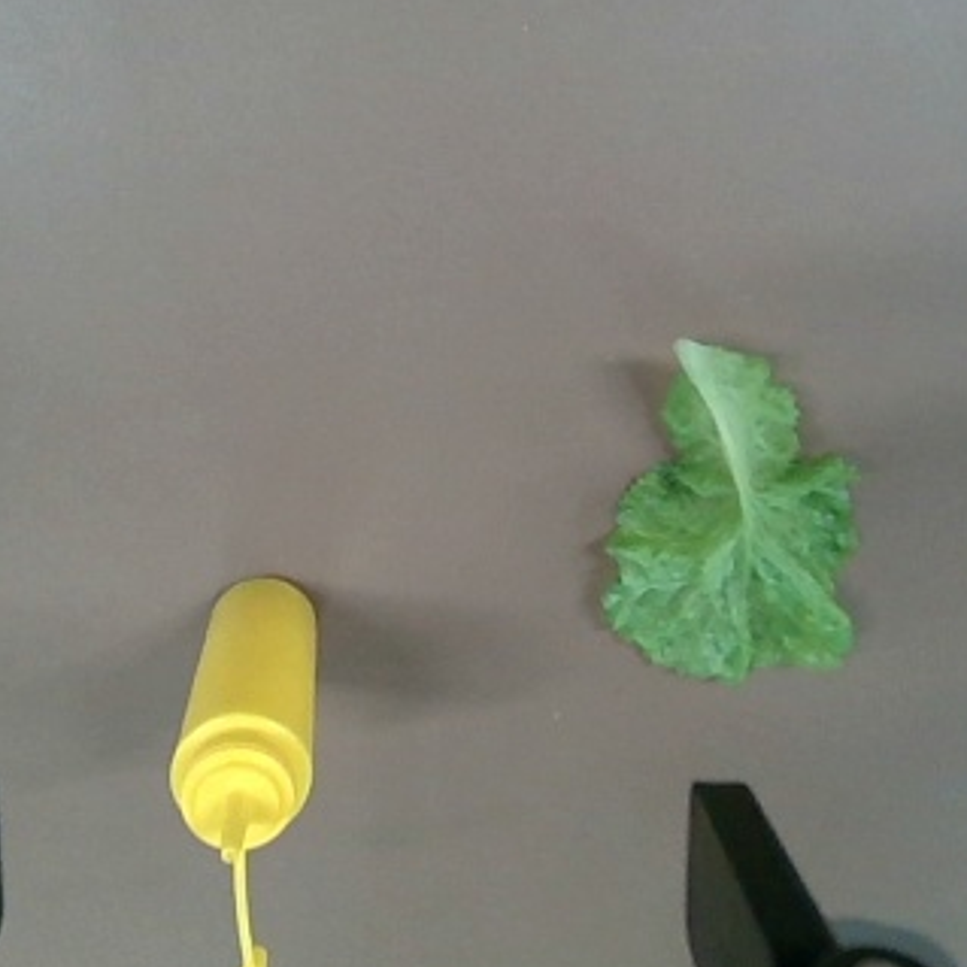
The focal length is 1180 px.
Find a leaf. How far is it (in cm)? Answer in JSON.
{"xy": [732, 544], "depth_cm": 50.3}
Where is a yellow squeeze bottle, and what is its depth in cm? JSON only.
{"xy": [237, 771], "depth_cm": 38.4}
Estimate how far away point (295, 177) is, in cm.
48.6
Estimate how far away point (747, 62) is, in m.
0.479
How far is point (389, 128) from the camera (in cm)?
48.2
